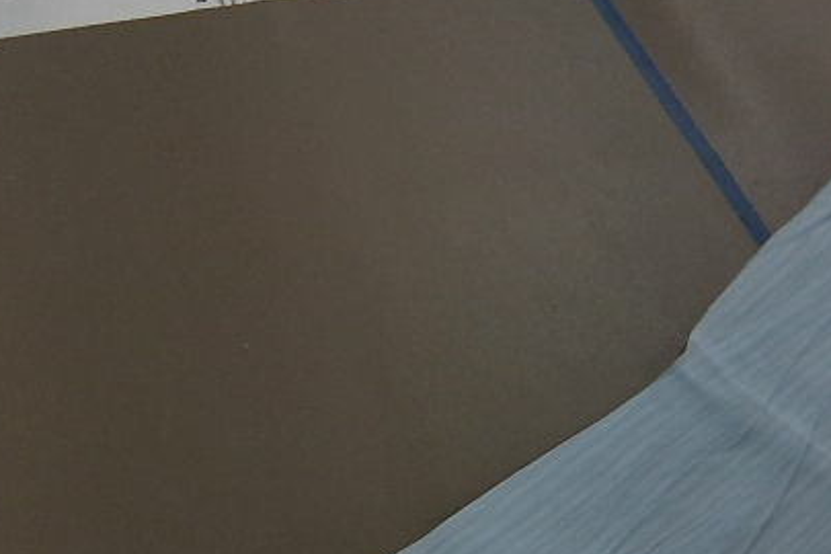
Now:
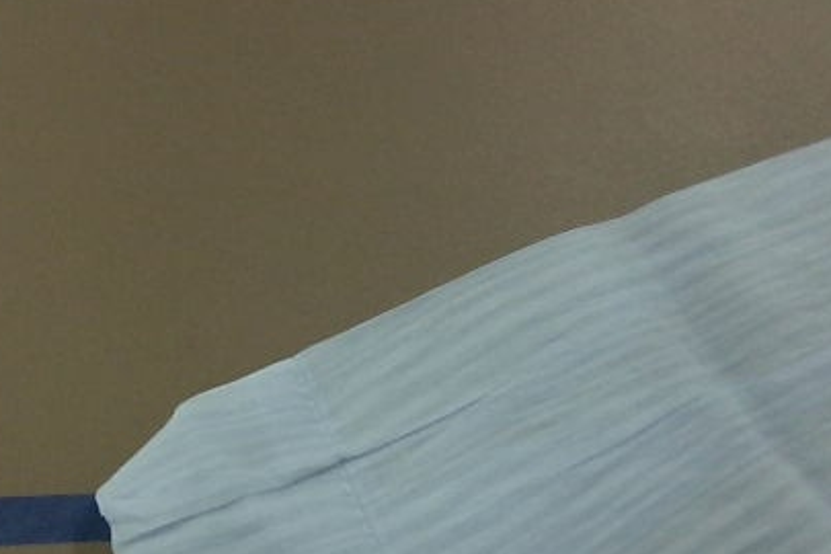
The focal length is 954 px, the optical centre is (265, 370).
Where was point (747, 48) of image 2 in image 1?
[486, 397]
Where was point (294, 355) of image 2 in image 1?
out of view
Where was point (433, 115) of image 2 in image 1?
[298, 488]
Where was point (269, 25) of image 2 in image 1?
[186, 439]
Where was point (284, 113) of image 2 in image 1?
[206, 505]
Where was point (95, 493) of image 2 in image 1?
out of view
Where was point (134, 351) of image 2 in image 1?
out of view
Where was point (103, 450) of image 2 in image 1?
out of view
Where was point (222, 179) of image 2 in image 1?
out of view
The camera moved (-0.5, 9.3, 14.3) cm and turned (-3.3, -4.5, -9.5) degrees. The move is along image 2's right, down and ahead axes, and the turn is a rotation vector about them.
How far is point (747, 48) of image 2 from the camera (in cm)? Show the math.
Match in image 1: (486, 397)
Lens distortion: small
With the camera's turn undone = (486, 397) rotated by (3.3, 4.5, 9.5) degrees = (563, 385)
Parallax in y = 385 - 48 = 337 px
Pixels from centre = 385 - 370 = 15 px
Depth = (focal length · move down - pixels from centre · move ahead) / parallax = (954 · 9.3 - 15 · 14.3) / 337 = (8872.2 - 214.5) / 337 = 8657.7 / 337 = 25.7 cm
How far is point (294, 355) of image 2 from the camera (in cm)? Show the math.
Match in image 1: out of view, so can't triangulate
Estimated depth ≈ 20.4 cm
